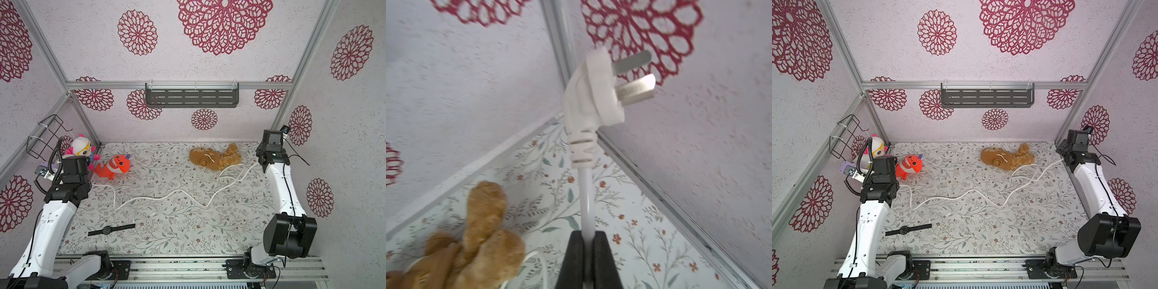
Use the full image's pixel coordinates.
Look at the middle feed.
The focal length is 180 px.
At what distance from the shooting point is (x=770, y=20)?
12.7 centimetres

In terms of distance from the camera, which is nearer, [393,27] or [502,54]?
[393,27]

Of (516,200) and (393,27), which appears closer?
(393,27)

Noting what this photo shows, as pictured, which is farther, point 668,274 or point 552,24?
point 552,24

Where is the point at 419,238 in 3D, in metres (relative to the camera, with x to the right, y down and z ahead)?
(-0.348, 0.191, 0.413)

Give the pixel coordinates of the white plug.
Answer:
(594, 96)

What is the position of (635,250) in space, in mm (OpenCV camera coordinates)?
(105, 184, 328)

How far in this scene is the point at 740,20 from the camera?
0.14 metres

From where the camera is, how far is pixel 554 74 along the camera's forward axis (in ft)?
1.54

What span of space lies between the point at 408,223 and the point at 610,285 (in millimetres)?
564

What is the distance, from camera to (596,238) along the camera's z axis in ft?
0.28

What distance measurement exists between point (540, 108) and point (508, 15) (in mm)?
219

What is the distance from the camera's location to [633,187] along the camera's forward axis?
38.4 cm

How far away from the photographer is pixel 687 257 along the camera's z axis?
1.014 ft

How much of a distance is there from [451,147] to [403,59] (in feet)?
0.62

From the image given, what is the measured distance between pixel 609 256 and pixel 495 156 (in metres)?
0.48

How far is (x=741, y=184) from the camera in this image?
0.23 metres

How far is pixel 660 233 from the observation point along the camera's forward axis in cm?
33.4
